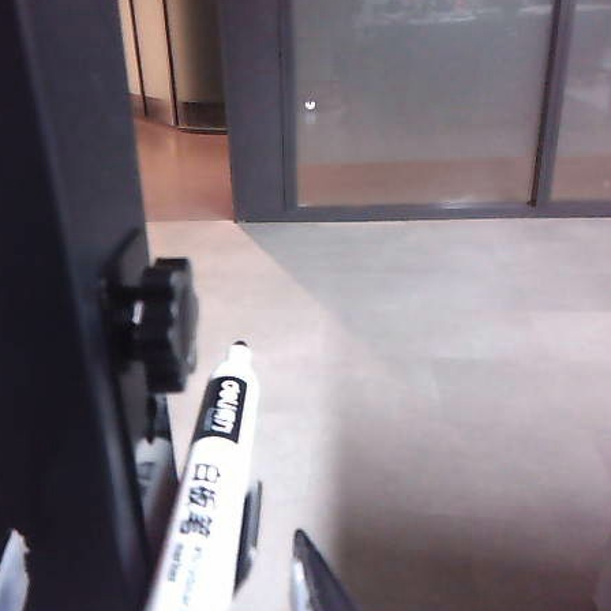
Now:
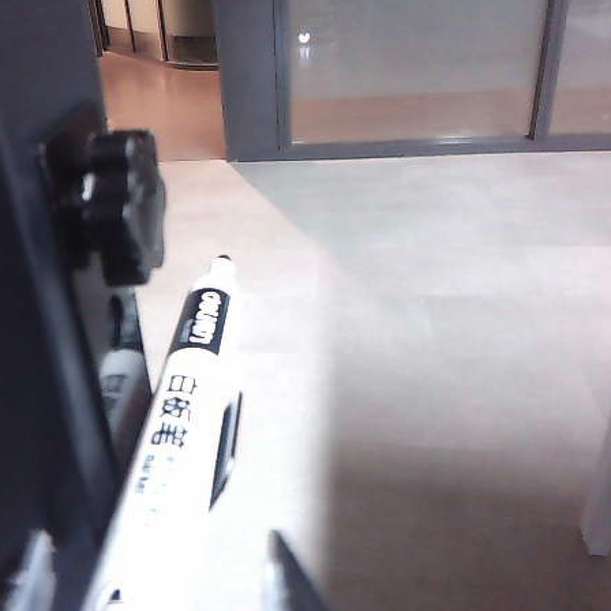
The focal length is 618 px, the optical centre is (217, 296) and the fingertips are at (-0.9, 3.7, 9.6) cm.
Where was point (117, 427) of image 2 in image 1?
[149, 514]
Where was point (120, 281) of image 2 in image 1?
[161, 389]
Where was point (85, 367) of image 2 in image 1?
[125, 461]
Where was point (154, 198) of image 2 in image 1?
[191, 319]
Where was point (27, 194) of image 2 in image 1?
[90, 318]
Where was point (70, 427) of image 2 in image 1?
[112, 516]
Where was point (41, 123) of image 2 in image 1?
[102, 257]
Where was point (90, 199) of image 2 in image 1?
[140, 324]
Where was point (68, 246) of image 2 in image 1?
[118, 356]
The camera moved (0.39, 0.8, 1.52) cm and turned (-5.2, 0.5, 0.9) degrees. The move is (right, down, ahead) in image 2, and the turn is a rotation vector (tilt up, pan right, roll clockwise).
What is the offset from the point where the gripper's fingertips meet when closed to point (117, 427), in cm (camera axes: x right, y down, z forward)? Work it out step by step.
Same point in image 1: (149, 514)
Lens distortion: small
Without the rotation = (149, 514) rotated by (5.2, -0.5, -0.9) degrees = (148, 454)
Parallax in x = 148 - 117 = 31 px
Pixels from centre = 148 - 217 = -69 px
Depth = (focal length * move right - pixels from centre * move ahead) / parallax = (618 * 0.39 - (-69) * 1.52) / 31 = (241.02 - (-104.88)) / 31 = 345.9 / 31 = 11.2 cm
Right of the camera = (x - centre x) * depth / focal length = (117 - 217) * 11.2 / 618 = -1.8 cm
Down from the camera = (y - centre y) * depth / focal length = (427 - 296) * 11.2 / 618 = 2.4 cm
From the fingertips = (right, down, depth) - fingertips = (-1.8, 2.4, 11.2) - (-0.9, 3.7, 9.6) = (-0.9, -1.3, 1.6) cm
Between the fingers? no
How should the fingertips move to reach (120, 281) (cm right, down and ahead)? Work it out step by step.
Same point in image 1: (161, 389)
Lens distortion: small
Without the rotation = (161, 389) rotated by (5.2, -0.5, -0.9) degrees = (157, 333)
Parallax in y = 333 - 281 = 52 px
Pixels from centre = 333 - 296 = 37 px
Depth = (focal length * move down - pixels from centre * move ahead) / parallax = (618 * 0.8 - 37 * 1.52) / 52 = (494.4 - 56.24) / 52 = 438.16 / 52 = 8.4 cm
Right of the camera = (x - centre x) * depth / focal length = (120 - 217) * 8.4 / 618 = -1.3 cm
Down from the camera = (y - centre y) * depth / focal length = (281 - 296) * 8.4 / 618 = -0.2 cm
From the fingertips = (right, down, depth) - fingertips = (-1.3, -0.2, 8.4) - (-0.9, 3.7, 9.6) = (-0.4, -3.9, -1.2) cm
Between the fingers? no
